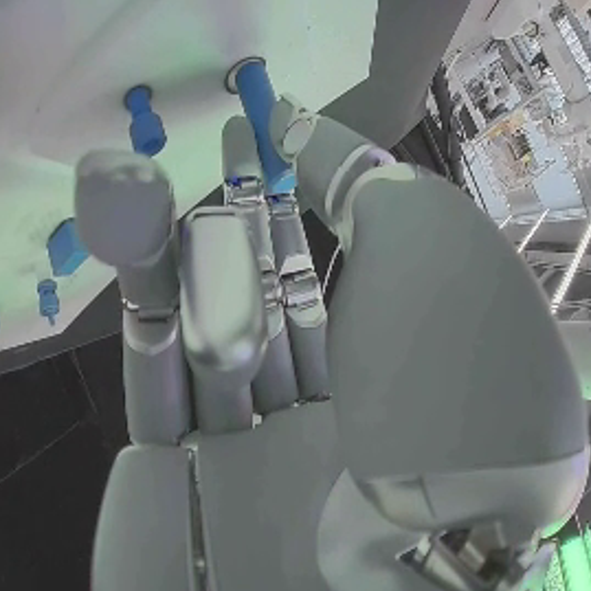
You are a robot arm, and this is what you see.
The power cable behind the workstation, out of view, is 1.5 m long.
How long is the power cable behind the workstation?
The power cable is 1.5 m long.
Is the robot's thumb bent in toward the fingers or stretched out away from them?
Bent in toward the fingers
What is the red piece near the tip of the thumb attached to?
That piece is blue, not red; it's attached to the pale panel.
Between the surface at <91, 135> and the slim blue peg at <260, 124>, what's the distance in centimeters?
7.3 cm.
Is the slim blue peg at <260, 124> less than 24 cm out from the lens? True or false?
True.
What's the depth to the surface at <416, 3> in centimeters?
14.7 cm.
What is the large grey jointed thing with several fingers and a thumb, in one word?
Hand
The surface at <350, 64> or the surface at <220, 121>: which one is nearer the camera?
The surface at <220, 121>.
